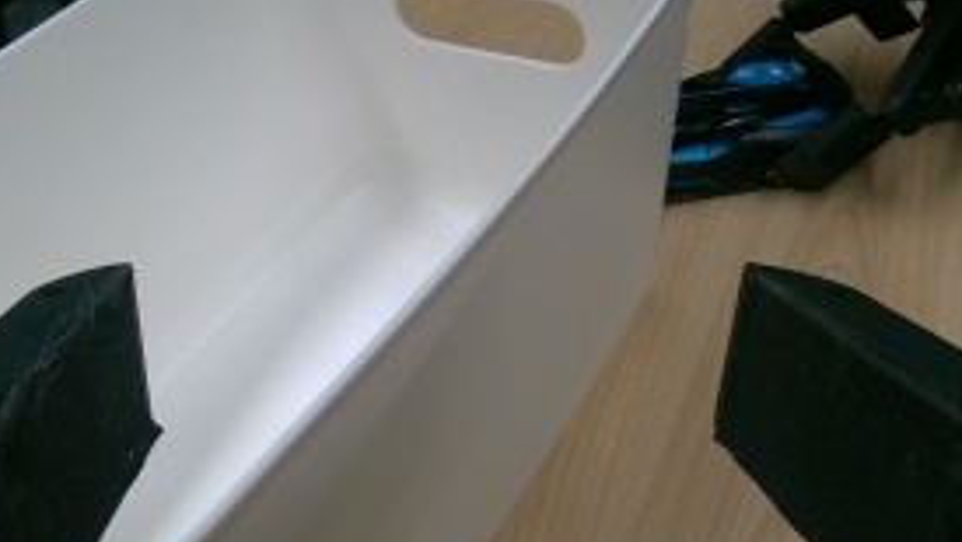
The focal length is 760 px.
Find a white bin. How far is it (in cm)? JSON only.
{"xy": [369, 190], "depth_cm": 37.5}
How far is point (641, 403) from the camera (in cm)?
28.1
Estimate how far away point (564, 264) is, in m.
0.197
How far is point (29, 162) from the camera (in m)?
0.256
